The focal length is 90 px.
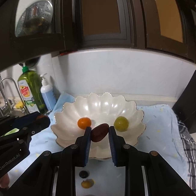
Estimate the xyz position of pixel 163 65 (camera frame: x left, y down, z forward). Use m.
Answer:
(-0.267, -0.138, 0.300)

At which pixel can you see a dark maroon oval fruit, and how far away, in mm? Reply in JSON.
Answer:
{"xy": [99, 132], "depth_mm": 114}

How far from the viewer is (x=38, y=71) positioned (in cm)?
40.1

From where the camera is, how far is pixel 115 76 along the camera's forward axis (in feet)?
1.200

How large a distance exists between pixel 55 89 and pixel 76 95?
0.387 feet

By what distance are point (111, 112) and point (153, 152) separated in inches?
11.86

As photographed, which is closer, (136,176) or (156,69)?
(136,176)

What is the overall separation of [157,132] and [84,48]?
0.454 m

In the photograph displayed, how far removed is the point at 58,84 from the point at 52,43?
211 mm

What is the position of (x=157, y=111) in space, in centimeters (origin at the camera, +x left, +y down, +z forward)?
(-25.1, 5.4, 33.2)

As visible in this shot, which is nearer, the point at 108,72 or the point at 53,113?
the point at 108,72

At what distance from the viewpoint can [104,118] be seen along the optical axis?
1.150 feet

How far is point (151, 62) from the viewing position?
1.008 feet

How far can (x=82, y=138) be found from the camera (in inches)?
3.61

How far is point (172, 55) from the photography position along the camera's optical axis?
1.006ft

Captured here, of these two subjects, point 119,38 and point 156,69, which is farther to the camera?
point 119,38

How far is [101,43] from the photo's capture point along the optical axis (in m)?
0.429

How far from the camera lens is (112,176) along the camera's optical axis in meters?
0.161
